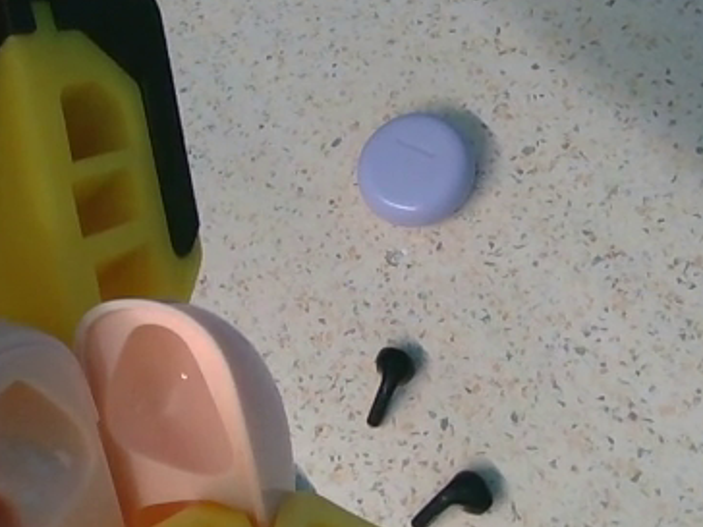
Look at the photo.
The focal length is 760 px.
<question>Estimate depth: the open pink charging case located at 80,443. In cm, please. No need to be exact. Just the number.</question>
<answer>8</answer>
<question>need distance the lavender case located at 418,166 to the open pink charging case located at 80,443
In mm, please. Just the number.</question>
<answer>250</answer>
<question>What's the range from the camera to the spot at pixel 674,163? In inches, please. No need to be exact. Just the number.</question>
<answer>12</answer>
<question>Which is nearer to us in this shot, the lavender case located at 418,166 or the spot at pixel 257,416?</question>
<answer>spot at pixel 257,416</answer>
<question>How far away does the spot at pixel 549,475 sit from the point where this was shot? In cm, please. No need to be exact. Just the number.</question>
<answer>29</answer>
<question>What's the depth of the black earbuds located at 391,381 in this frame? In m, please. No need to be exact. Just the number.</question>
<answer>0.30</answer>
